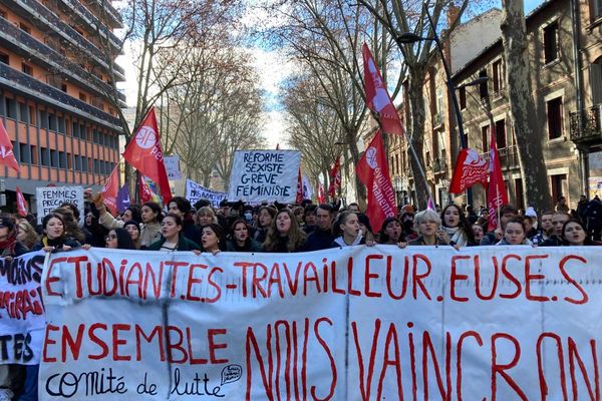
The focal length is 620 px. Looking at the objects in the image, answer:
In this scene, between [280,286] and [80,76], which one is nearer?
[280,286]

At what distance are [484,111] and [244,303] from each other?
30.3 meters

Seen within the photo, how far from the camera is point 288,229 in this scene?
6410 millimetres

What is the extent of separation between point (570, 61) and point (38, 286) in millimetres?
22814

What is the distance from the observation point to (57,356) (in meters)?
4.60

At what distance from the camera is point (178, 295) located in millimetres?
4688

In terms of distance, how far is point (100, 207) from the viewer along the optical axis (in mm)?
7500

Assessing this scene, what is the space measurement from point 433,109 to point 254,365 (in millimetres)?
38827

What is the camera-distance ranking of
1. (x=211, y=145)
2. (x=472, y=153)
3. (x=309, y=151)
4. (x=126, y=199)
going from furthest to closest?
(x=309, y=151), (x=211, y=145), (x=126, y=199), (x=472, y=153)

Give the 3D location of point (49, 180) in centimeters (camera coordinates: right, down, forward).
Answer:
(-1637, -127, 4006)

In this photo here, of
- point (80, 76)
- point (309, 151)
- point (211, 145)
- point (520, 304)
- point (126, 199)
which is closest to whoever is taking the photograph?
point (520, 304)

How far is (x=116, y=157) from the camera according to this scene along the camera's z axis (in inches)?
2250

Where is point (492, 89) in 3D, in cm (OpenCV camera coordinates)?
(971, -563, 3127)

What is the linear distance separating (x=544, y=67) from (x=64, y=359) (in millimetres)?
24663

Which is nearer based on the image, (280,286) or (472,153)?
(280,286)

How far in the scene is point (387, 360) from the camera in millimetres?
4398

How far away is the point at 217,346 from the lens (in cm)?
458

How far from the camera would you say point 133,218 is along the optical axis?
866 centimetres

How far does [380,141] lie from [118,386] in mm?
5132

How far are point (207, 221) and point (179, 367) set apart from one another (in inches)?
115

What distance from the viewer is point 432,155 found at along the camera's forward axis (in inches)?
1649

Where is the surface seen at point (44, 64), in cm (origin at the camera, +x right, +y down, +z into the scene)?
(-1663, -882, 3991)

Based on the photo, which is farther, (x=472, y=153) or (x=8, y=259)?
(x=472, y=153)
